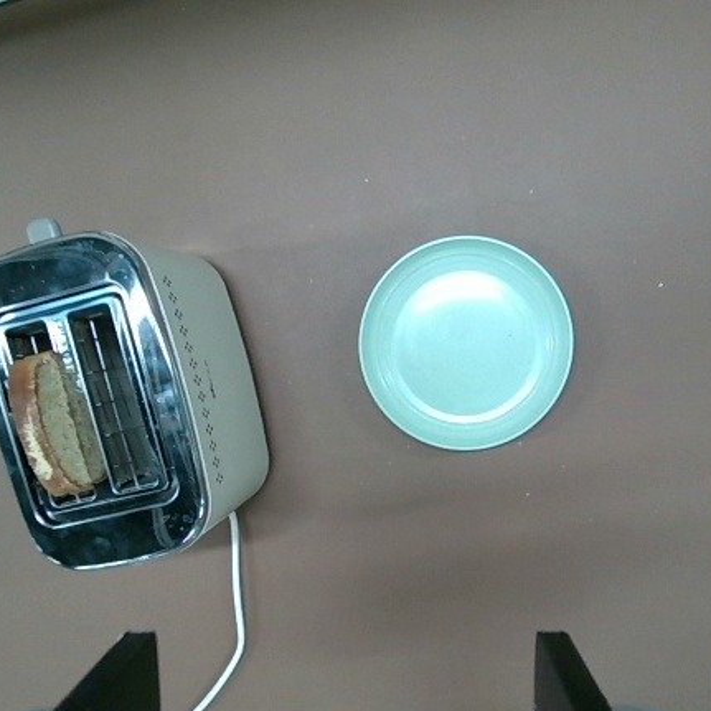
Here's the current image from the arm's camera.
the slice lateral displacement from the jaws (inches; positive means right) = -9.0
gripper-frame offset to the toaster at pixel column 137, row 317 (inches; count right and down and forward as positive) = (-6.8, -3.8, 12.1)
